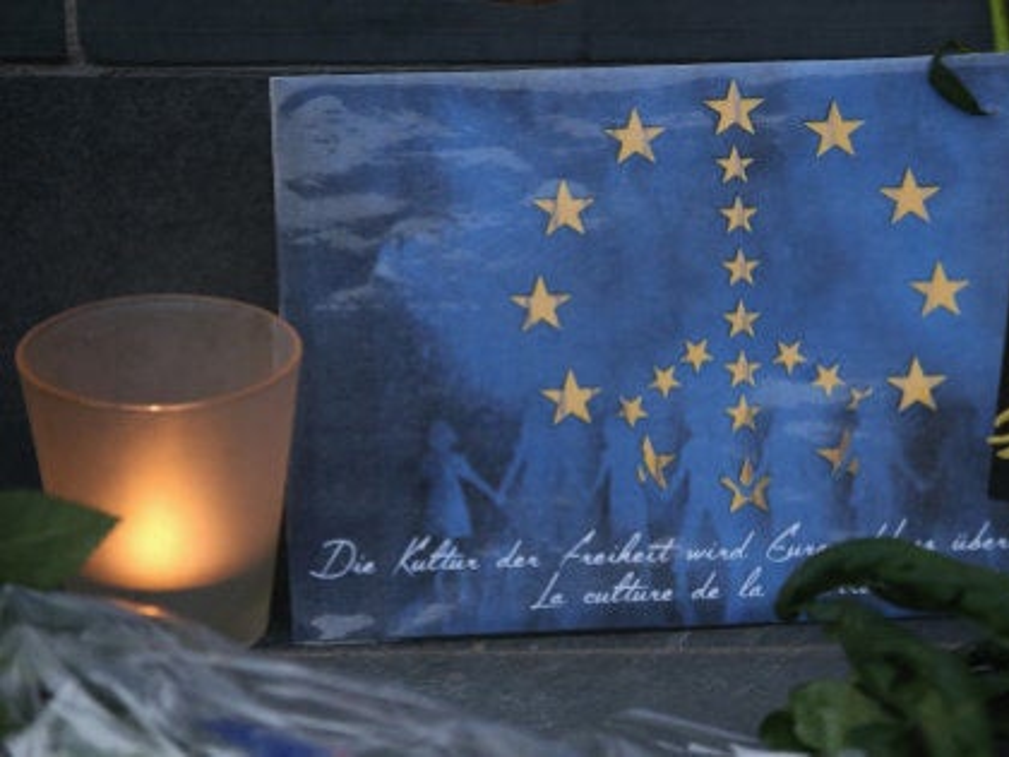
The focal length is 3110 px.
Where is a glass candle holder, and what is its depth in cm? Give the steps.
Location: (169, 445)
Edges: (123, 299), (231, 638)
Span in pixels = sqrt((231 - 123)^2 + (638 - 299)^2) = 356 px
True span: about 10.6 cm
Distance = focal length * true span / span in pixels = 3110 * 10.6 / 356 = 92.6 cm
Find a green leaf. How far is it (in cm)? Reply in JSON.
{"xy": [916, 585], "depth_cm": 84.2}
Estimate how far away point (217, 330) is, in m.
0.95
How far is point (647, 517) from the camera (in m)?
0.98
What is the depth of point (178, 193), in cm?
98.5
